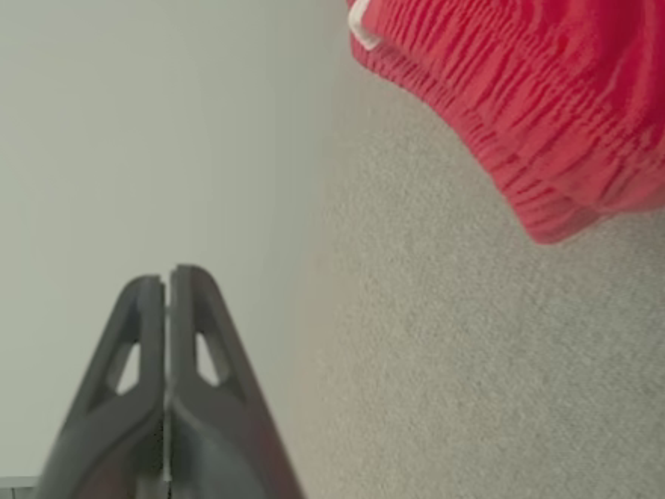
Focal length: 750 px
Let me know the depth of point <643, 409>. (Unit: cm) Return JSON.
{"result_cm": 20.1}

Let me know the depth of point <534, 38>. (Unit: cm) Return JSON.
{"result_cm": 14.7}

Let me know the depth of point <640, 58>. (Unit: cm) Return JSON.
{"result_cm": 13.9}

